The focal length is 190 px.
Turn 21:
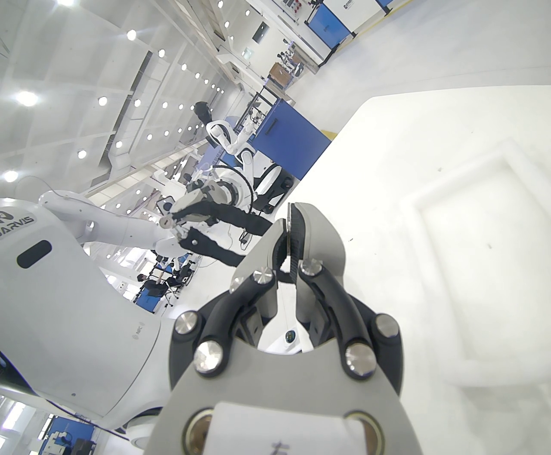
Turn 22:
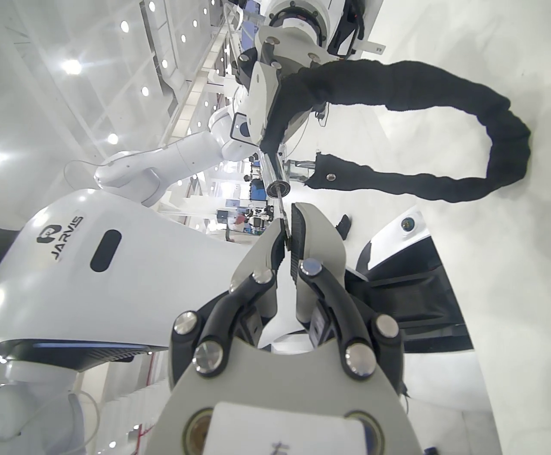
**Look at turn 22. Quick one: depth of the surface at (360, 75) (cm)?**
14.2 centimetres.

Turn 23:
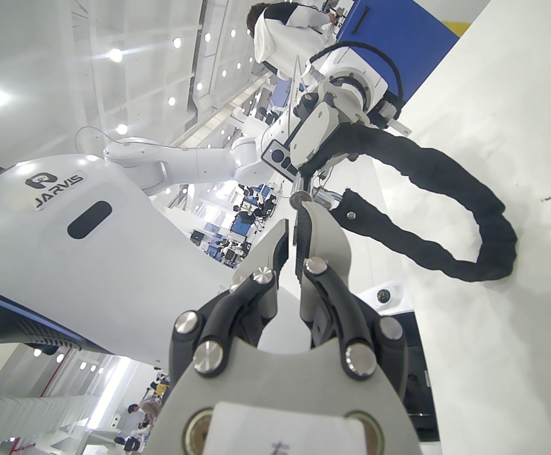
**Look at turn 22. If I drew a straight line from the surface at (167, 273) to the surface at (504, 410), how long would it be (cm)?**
45.0 centimetres.

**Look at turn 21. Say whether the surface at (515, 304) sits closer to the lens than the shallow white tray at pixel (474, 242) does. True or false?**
True.

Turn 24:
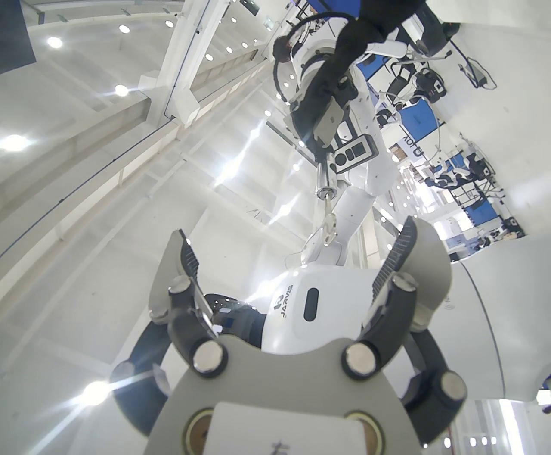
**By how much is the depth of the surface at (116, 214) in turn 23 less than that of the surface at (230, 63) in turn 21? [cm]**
535.9 centimetres.

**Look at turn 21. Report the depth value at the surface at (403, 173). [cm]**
42.0 centimetres.

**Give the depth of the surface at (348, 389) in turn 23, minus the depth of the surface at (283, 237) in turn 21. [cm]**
-5.6 centimetres.

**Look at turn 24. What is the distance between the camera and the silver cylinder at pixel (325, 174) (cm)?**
19.1 centimetres.

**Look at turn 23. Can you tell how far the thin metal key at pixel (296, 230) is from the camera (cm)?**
11.2 centimetres.

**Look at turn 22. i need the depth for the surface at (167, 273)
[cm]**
31.2 centimetres.

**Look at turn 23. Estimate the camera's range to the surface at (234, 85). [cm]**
554.5 centimetres.

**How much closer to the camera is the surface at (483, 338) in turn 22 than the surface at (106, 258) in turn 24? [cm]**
191.5 centimetres.

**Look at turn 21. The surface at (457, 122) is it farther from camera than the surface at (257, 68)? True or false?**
False.

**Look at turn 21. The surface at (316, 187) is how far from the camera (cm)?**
71.4 centimetres.

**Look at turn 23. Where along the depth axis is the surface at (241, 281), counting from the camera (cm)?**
8.4 centimetres.

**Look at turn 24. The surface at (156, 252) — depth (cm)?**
241.8 centimetres.

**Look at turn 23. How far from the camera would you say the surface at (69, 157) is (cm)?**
26.2 centimetres.

